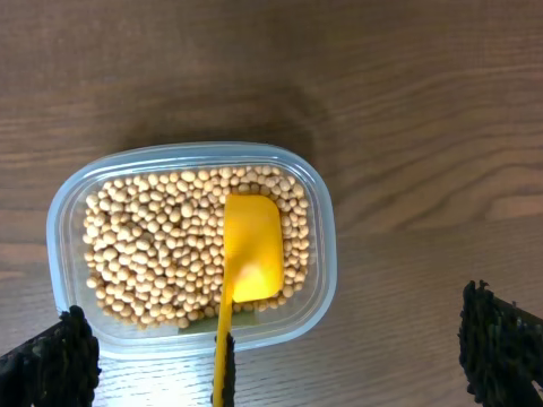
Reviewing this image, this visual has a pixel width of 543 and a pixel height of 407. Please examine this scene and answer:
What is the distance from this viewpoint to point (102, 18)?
0.257 meters

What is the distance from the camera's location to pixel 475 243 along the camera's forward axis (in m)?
0.310

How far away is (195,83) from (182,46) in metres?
0.027

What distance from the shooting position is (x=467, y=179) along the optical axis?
304 mm

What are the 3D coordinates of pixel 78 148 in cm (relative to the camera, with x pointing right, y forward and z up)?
(-14.0, 26.2, 4.0)

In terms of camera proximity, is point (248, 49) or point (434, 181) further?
point (434, 181)

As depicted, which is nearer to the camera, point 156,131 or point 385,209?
point 156,131

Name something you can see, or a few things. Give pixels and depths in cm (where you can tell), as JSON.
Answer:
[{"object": "clear tub", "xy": [319, 244]}, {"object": "yellow scoop", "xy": [250, 249], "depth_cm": 21.0}, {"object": "beans", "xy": [156, 254], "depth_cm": 21.6}]

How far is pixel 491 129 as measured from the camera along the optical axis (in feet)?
0.995

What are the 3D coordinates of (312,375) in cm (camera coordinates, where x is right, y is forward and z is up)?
(3.4, 30.2, -14.2)

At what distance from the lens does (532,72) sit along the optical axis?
30.4 cm

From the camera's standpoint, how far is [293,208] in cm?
23.1

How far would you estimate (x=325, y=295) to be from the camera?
218 millimetres

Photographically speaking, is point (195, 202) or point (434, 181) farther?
point (434, 181)

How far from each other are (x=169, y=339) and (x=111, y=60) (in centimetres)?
19.7

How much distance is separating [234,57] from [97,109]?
0.107 meters

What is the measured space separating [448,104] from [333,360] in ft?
0.748

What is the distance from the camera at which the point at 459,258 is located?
30.9cm
